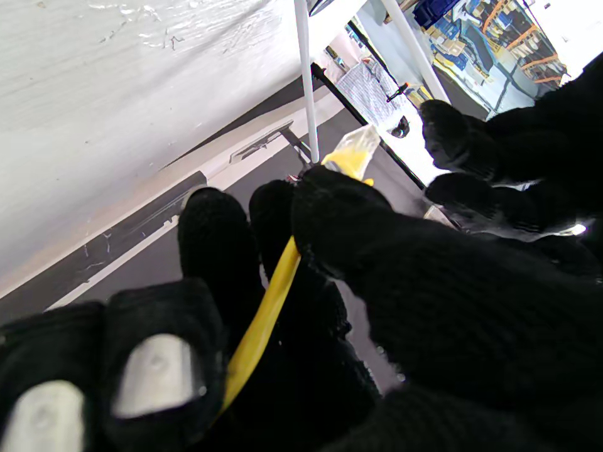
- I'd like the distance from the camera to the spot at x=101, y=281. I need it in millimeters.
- ~506 mm
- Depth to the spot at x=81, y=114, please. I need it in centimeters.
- ~25.1 cm
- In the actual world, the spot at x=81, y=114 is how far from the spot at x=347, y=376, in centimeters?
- ~27.3 cm
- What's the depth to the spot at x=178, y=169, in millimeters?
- ~643 mm
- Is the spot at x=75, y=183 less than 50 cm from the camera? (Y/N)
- Y
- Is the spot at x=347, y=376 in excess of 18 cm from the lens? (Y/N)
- N
